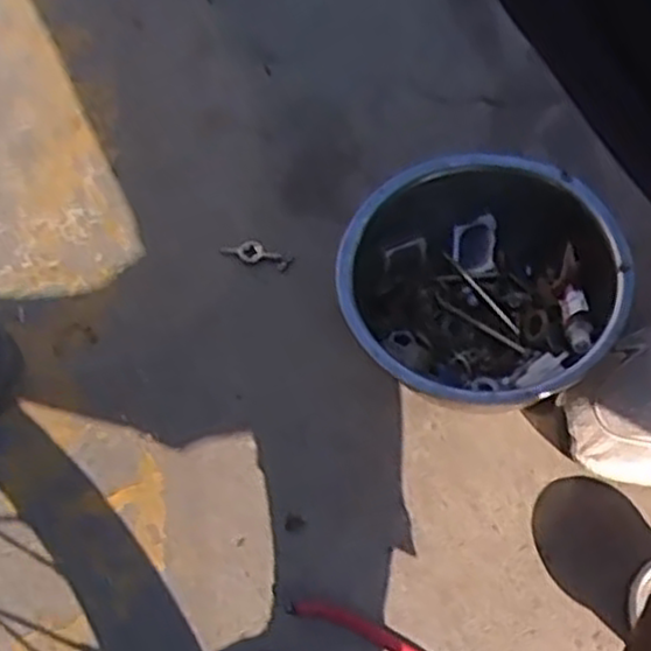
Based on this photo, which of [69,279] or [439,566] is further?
[69,279]

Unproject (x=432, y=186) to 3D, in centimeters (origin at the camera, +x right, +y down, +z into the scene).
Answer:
(7.5, -9.6, 60.6)

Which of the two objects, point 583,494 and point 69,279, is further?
point 69,279

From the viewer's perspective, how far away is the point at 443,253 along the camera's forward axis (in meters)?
0.628

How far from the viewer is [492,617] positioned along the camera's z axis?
0.511 meters

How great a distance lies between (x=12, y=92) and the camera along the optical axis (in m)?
0.781

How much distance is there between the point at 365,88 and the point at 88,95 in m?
0.234

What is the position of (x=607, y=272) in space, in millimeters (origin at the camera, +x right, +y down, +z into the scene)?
(190, -36, 569)

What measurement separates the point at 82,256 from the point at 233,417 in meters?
0.188

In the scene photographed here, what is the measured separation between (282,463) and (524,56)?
409 millimetres

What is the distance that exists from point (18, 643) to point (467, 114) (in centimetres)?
51.9

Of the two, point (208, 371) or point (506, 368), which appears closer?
point (506, 368)

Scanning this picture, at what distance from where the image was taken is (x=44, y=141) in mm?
758

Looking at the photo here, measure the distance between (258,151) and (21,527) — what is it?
341 millimetres

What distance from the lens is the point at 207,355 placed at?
2.062 feet

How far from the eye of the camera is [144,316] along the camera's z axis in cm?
64.9

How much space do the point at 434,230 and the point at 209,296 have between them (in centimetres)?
17.4

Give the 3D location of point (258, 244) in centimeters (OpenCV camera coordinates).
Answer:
(-5.0, -6.0, 67.2)

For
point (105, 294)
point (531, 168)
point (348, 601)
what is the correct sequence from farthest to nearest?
1. point (105, 294)
2. point (531, 168)
3. point (348, 601)

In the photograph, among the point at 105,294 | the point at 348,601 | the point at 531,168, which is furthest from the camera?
the point at 105,294

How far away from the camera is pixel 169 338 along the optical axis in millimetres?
638

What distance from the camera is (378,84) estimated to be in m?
0.766

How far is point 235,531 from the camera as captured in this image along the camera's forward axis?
0.556 metres
